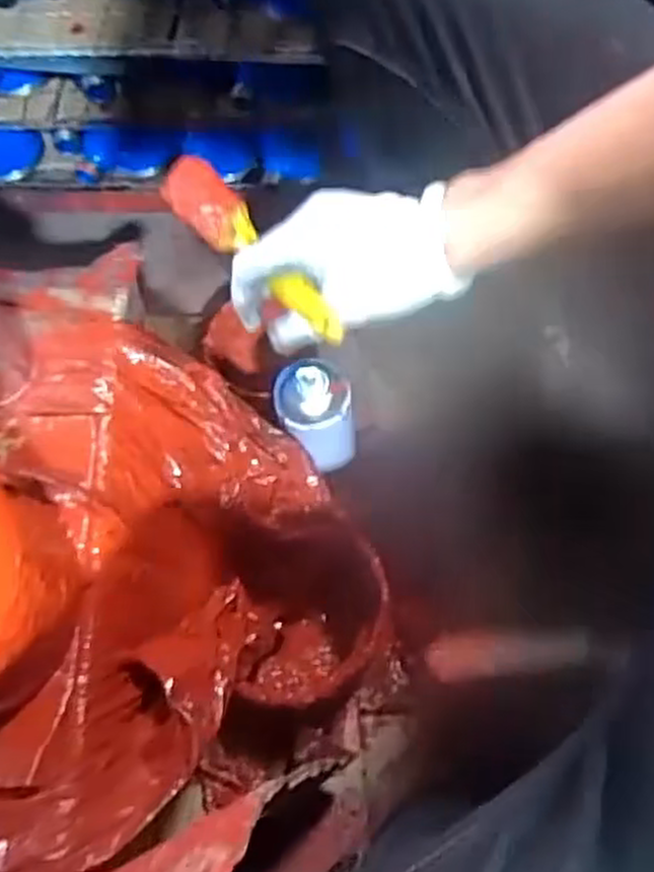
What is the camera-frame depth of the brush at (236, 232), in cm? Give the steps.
Edges: (170, 166), (342, 339)
Physical span across the view ≈ 15.2 cm
Apparent span = √((342 − 170)² + (339 − 166)²) = 244 px
Focal length ≈ 790 px
Depth = focal length × physical span / apparent span = 790 × 15.2 / 244 = 49.2 cm
